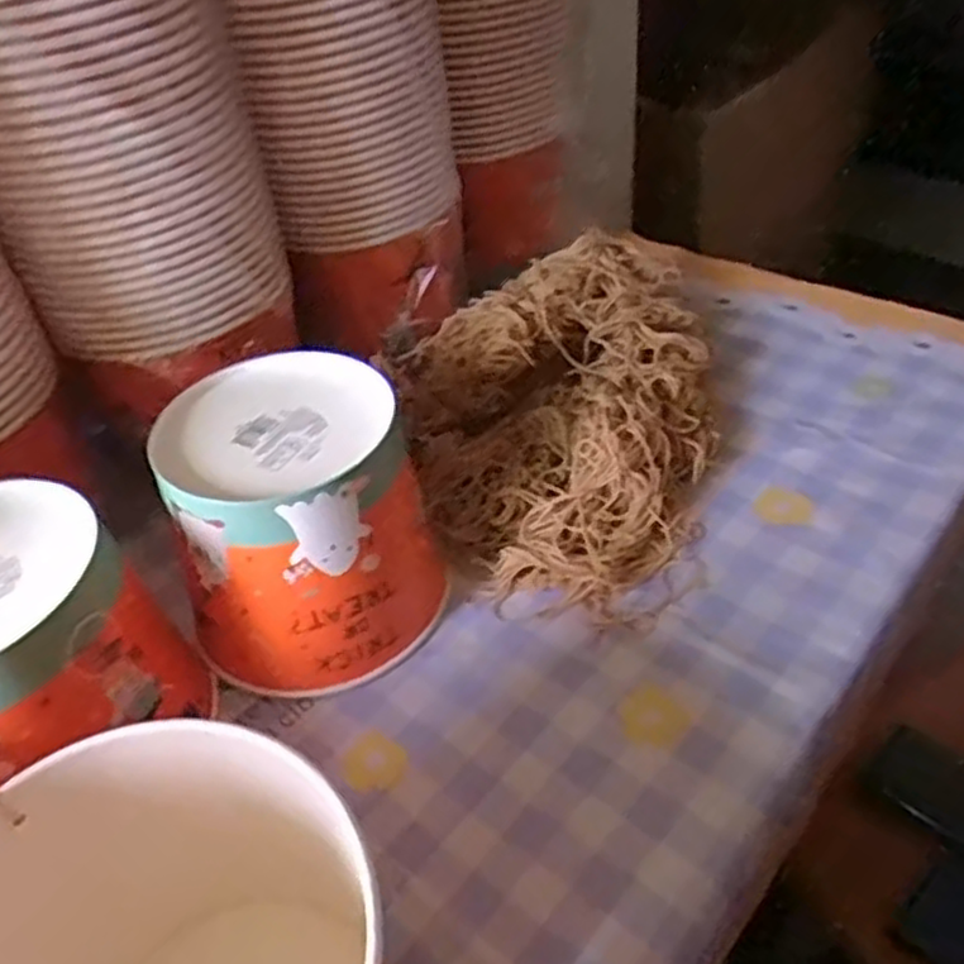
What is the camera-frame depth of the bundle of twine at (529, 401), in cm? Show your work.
Edge pixels: (597, 229), (597, 619)
Physical span across the line of sight ≈ 27.8 cm
Span in the image = 619 - 229 = 390 px
Focal length ≈ 860 px
Distance = focal length * physical span / span in the image = 860 * 27.8 / 390 = 61.3 cm
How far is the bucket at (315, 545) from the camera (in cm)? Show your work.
Edge pixels: (252, 358), (347, 688)
Physical span across the line of sight ≈ 19.8 cm
Span in the image = sqrt((347 - 252)^2 + (688 - 358)^2) = 343 px
Distance = focal length * physical span / span in the image = 860 * 19.8 / 343 = 49.6 cm
